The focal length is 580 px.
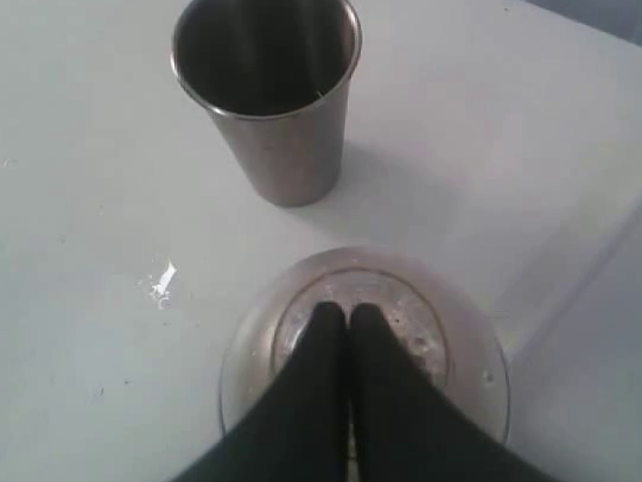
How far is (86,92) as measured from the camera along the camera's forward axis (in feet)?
1.399

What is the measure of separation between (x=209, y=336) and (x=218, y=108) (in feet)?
0.476

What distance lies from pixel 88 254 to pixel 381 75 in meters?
0.232

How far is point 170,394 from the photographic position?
1.100ft

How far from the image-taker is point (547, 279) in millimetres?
344

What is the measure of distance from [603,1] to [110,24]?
379mm

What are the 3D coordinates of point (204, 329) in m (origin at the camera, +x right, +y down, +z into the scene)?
(-0.068, 0.052, 0.349)

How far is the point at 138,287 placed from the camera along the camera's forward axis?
1.189 ft

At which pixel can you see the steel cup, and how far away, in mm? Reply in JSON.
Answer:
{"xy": [268, 80], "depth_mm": 348}

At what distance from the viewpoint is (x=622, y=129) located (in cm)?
38.0

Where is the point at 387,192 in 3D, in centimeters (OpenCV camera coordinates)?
(4.3, -3.1, 37.7)

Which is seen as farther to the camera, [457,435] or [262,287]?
[262,287]

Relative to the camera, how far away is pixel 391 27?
1.417 ft

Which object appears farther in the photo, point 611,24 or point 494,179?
point 611,24

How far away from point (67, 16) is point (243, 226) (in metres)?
0.240

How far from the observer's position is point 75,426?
0.332 metres

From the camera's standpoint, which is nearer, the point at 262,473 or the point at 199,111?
the point at 262,473

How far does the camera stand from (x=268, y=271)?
1.183 ft
